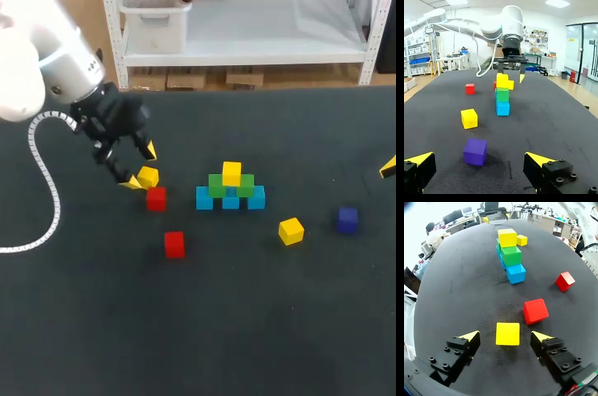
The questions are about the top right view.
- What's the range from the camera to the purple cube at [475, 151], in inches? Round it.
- 7 inches
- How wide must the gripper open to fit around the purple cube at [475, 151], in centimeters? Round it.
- 3 centimeters
